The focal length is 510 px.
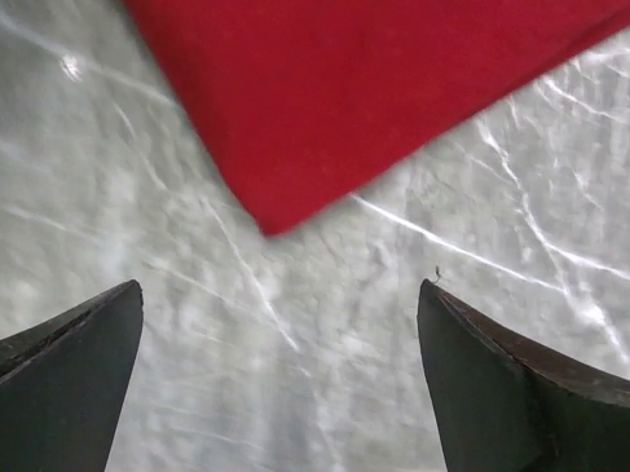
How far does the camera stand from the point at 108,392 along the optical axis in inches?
4.83

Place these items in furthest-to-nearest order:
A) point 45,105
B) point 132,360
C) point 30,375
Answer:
1. point 45,105
2. point 132,360
3. point 30,375

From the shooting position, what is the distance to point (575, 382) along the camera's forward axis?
80 millimetres

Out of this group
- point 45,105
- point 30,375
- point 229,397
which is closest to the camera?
point 30,375

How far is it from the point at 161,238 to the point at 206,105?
67mm

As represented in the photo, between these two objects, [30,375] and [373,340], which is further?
[373,340]

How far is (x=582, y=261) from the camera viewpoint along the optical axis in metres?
0.287

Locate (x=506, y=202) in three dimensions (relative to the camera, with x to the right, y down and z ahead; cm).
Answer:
(10.2, -1.8, 27.5)

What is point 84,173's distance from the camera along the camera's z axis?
23.5 cm

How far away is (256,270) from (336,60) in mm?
109

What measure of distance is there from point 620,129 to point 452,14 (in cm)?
11.9

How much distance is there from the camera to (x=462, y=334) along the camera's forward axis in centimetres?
11.0

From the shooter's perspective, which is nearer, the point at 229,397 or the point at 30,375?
the point at 30,375

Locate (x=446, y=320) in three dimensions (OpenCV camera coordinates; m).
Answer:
(0.031, 0.020, 0.122)

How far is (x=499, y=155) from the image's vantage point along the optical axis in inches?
10.67

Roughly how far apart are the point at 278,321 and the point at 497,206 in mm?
131

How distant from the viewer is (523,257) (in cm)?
28.1

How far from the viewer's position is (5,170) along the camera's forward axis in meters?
0.228

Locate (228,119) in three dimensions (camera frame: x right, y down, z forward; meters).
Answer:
(-0.041, -0.055, 0.238)

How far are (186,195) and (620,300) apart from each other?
247 mm

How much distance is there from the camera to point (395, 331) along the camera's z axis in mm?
273

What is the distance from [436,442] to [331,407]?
0.212ft

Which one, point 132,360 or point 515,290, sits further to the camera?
point 515,290
